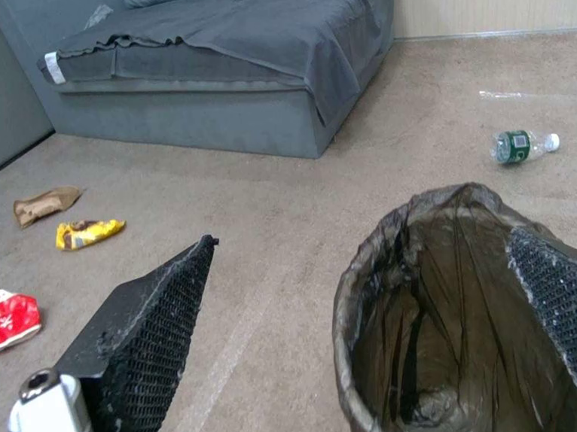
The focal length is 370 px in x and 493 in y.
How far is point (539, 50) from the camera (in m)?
1.185
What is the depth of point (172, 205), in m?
1.008
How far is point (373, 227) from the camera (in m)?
0.778
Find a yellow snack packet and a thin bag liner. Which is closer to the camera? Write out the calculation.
Yellow snack packet: at (74, 235), depth ≈ 96.1 cm
Thin bag liner: at (453, 378), depth ≈ 47.9 cm
Comparison: 47.9 < 96.1
Closer to the camera: thin bag liner
